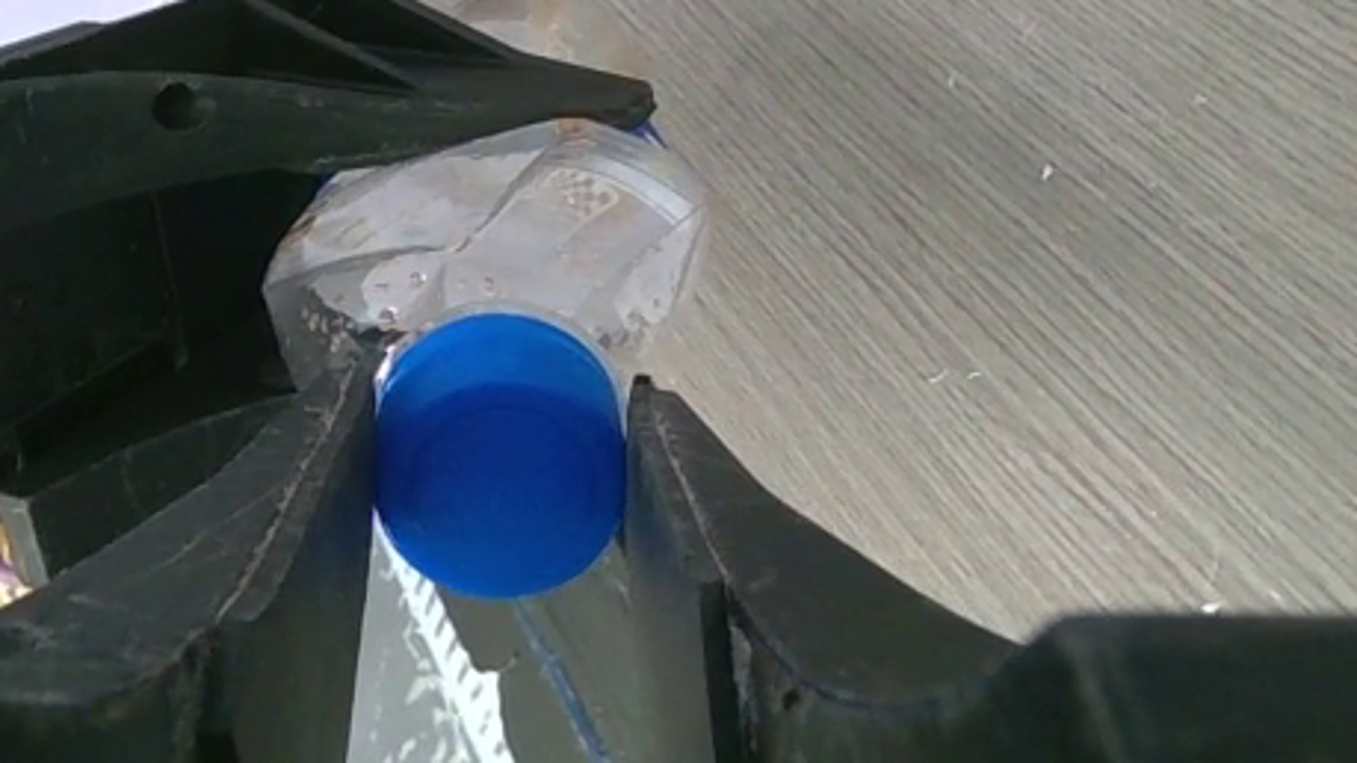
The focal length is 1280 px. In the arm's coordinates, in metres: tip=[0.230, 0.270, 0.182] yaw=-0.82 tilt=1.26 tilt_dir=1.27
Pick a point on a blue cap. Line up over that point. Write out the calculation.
Blue cap: at (504, 471)
Where the gripper would land: (1261, 391)
Error right in the image ~ 0.009 m (as if seen from straight overhead; perspective puts the point's pixel left of the landing spot)
Error up in the image ~ -0.008 m
Image right, in the arm's axes = (cos(yaw), sin(yaw)) = (cos(-0.82), sin(-0.82)) = (0.682, -0.731)
Image up, in the arm's axes = (-sin(yaw), cos(yaw)) = (0.731, 0.682)
Move = error right * image right + error up * image up = 0.009 * (0.682, -0.731) + (-0.008) * (0.731, 0.682) = (0.000, -0.012) m
Target = tip + move = (0.230, 0.270) + (0.000, -0.012) = (0.230, 0.258) m
Length of the move = sqrt(0.000**2 + (-0.012)**2) = 0.012 m
Lined up to begin with (within 0.02 m)? 0.012 < 0.02, so yes
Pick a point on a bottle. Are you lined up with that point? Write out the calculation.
Bottle: at (504, 249)
Where the gripper would land: (1261, 391)
Error right in the image ~ -0.052 m
Error up in the image ~ 0.023 m
Image right, in the arm's axes = (cos(yaw), sin(yaw)) = (cos(-0.82), sin(-0.82)) = (0.682, -0.731)
Image up, in the arm's axes = (-sin(yaw), cos(yaw)) = (0.731, 0.682)
Move = error right * image right + error up * image up = -0.052 * (0.682, -0.731) + 0.023 * (0.731, 0.682) = (-0.019, 0.054) m
Target = tip + move = (0.230, 0.270) + (-0.019, 0.054) = (0.211, 0.324) m
Length of the move = sqrt((-0.019)**2 + 0.054**2) = 0.057 m
Lined up (within 0.02 m)? 0.057 >= 0.02, so no
